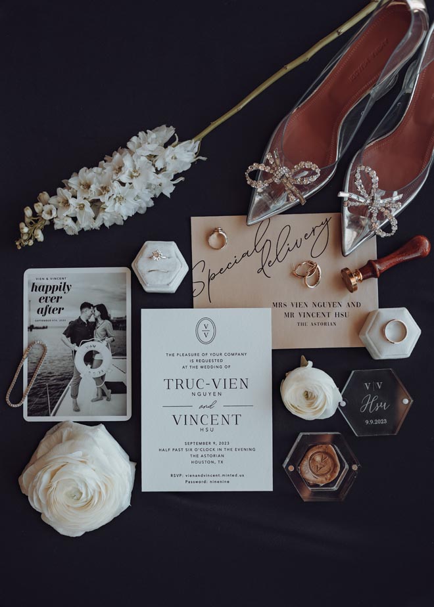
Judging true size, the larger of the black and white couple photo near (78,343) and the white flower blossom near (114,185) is the white flower blossom.
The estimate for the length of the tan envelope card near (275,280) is 192 mm.
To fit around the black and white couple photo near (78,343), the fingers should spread 103 mm.
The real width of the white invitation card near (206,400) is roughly 125 mm.
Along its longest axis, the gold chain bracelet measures 72 mm.
